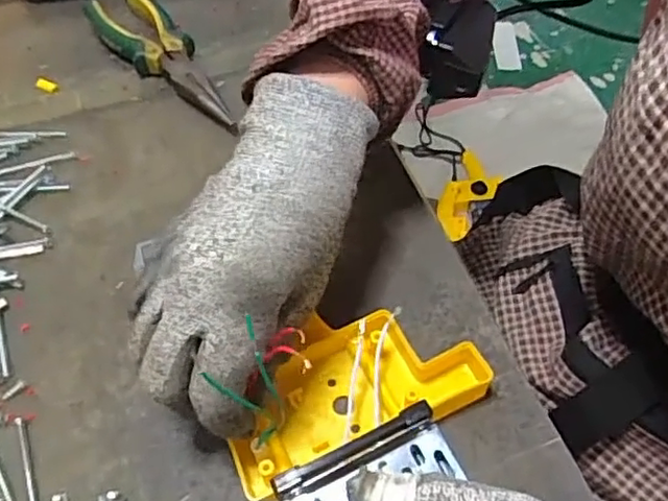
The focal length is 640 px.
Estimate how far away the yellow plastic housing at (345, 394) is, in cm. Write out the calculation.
Edge pixels: (231, 456), (474, 344)
Physical size ≈ 13.4 cm
Size in pixels = √((474 − 231)² + (456 − 344)²) = 268 px
Depth = focal length × physical size ÷ size in pixels = 640 × 13.4 ÷ 268 = 32.0 cm
